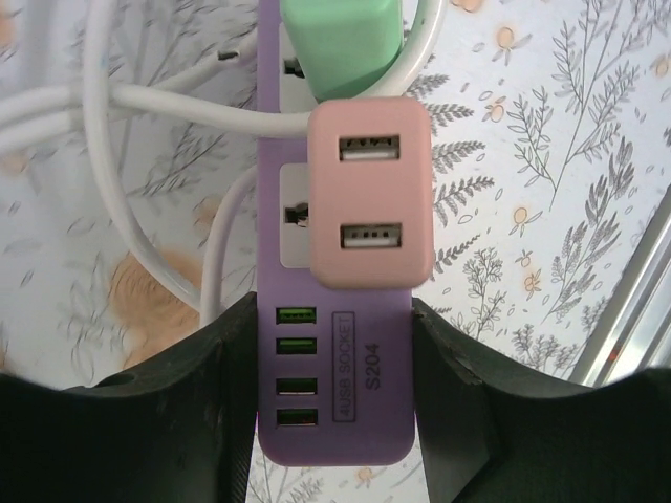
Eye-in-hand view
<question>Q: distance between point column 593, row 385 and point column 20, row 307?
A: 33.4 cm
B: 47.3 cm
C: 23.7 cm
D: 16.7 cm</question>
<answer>A</answer>
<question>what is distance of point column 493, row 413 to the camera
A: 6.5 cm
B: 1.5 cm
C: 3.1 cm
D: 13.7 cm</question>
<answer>A</answer>
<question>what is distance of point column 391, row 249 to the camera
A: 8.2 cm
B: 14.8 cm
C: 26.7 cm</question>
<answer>A</answer>
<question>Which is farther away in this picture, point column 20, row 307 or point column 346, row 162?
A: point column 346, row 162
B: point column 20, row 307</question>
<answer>B</answer>
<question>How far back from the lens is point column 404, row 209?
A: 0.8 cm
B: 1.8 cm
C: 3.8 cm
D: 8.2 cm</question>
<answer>D</answer>
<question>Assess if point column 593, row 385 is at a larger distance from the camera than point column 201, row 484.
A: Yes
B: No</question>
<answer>A</answer>
